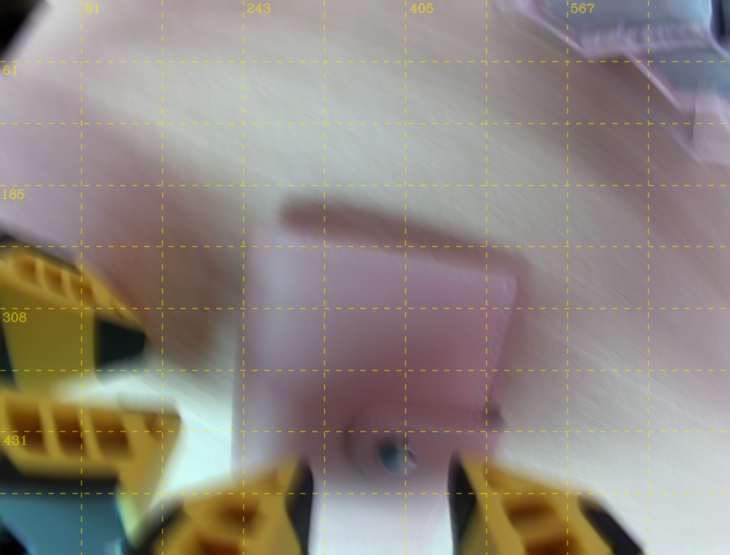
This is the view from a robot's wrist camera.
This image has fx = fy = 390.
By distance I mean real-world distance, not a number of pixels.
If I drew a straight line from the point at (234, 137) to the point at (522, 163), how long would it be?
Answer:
8.7 cm
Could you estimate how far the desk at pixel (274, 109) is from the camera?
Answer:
10.3 cm
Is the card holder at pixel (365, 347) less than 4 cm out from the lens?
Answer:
no
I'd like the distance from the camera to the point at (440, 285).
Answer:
9.6 cm
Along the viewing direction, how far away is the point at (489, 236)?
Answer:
10.9 cm
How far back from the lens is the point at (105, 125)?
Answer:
10.4 cm
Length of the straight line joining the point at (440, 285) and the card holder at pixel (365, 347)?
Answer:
2.4 cm
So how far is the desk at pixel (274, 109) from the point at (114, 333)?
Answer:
8.7 cm
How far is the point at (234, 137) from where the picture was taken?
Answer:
10.5 cm
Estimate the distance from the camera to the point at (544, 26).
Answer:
9.5 cm
